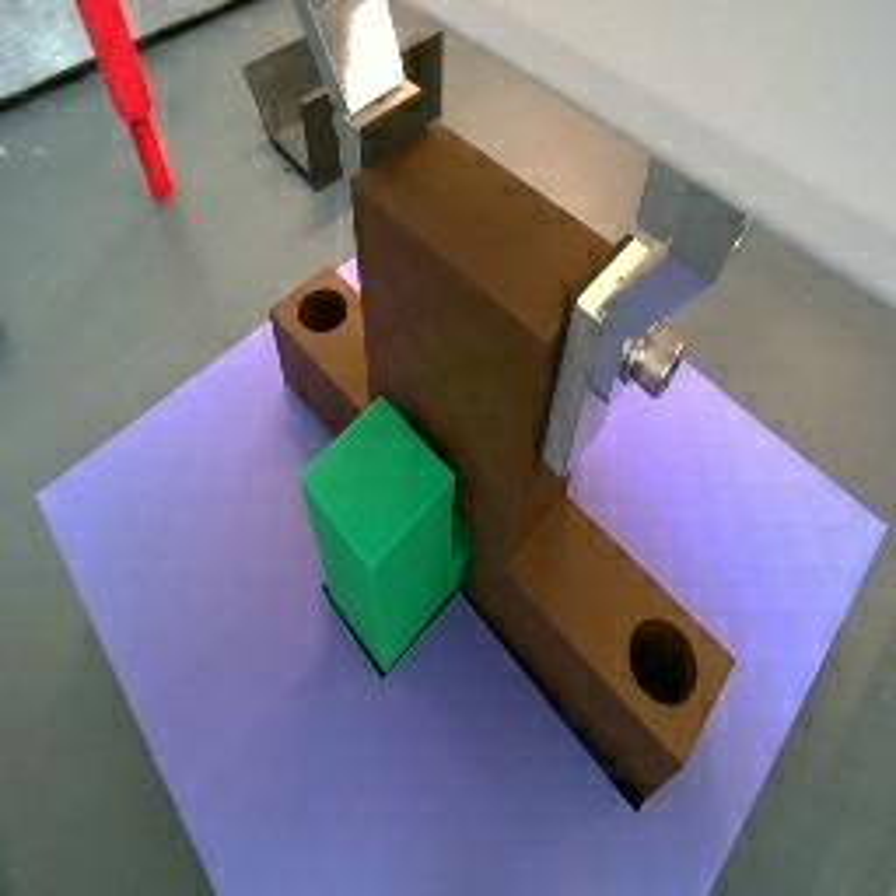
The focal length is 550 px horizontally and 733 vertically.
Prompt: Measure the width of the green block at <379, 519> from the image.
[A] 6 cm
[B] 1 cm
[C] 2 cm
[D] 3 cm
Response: A

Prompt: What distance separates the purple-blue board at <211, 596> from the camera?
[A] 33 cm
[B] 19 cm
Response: B

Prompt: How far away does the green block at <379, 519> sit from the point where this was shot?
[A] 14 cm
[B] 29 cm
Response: A

